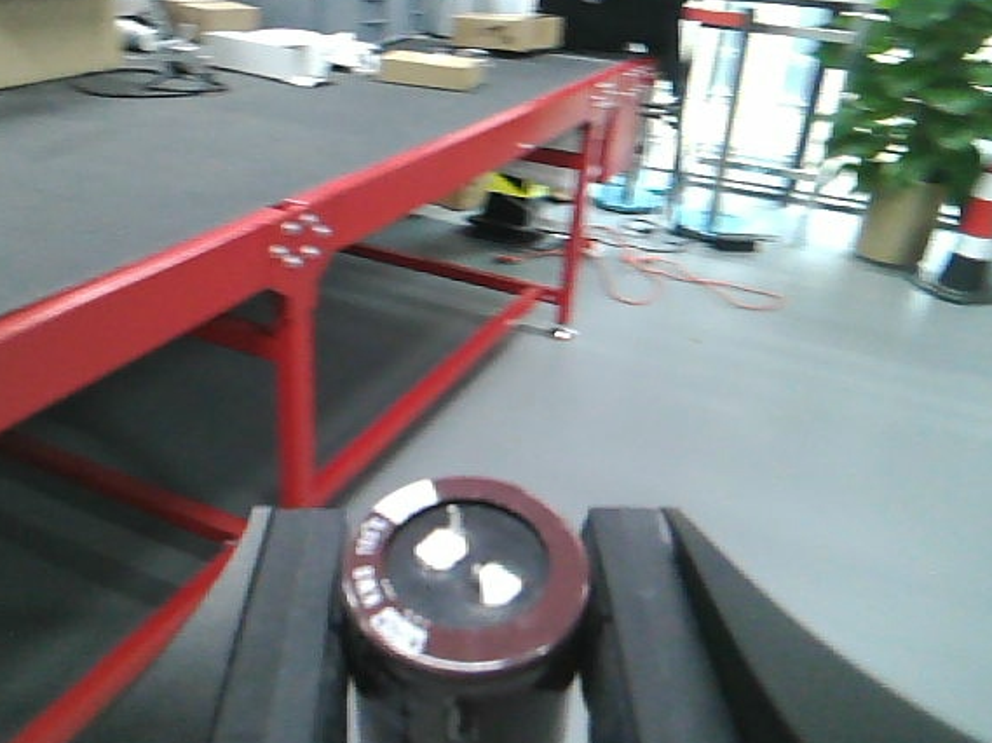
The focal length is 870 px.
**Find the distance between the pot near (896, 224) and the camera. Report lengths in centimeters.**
296.7

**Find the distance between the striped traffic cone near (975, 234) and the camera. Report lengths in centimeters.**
276.0

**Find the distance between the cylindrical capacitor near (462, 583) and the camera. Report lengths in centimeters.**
10.2

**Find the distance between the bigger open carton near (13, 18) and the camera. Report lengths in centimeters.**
173.2

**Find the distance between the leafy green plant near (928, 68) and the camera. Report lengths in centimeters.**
275.2

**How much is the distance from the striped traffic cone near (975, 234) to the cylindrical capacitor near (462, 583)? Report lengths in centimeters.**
312.4

